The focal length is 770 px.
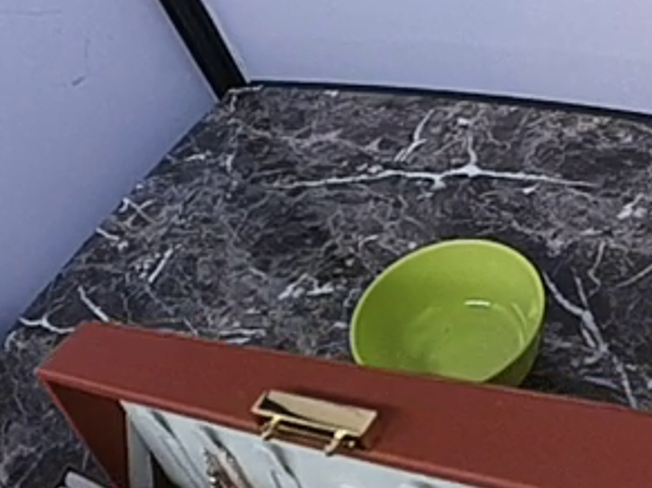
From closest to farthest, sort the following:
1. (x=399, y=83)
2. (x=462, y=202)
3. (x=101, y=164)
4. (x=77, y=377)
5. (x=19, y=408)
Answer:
1. (x=77, y=377)
2. (x=462, y=202)
3. (x=19, y=408)
4. (x=399, y=83)
5. (x=101, y=164)

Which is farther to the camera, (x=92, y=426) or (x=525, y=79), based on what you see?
(x=525, y=79)

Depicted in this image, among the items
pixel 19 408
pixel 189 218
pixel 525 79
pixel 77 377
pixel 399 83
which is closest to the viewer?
pixel 77 377

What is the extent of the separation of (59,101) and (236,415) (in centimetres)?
64.8

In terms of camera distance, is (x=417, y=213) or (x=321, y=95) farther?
(x=321, y=95)

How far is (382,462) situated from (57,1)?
2.310 ft

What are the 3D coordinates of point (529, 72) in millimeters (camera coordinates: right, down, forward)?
(172, -150, 634)

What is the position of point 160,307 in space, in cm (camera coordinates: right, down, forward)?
(-13.6, 5.1, 61.9)

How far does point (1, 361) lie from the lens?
26.14 inches

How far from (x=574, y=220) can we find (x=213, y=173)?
1.186 feet

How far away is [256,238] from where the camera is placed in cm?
63.3

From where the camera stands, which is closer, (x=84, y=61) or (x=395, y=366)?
(x=395, y=366)

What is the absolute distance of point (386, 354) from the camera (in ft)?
1.481

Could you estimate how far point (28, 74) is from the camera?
72.7cm

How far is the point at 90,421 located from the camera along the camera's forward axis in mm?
255

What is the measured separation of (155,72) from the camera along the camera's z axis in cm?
84.3

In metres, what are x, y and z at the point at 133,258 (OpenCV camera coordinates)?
(-0.176, 0.011, 0.691)

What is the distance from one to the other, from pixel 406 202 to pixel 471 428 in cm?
43.5

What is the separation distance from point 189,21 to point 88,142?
0.180 m

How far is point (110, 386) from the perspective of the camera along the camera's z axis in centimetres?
22.7

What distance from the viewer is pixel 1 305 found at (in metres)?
0.741

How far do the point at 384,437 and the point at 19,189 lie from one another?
66.3 centimetres

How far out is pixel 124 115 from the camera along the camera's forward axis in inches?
32.35
